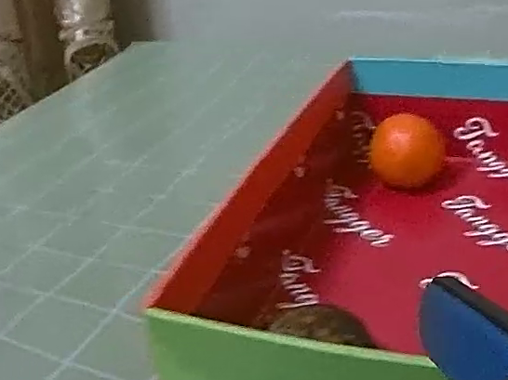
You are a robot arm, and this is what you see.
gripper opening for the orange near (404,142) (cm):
3.7
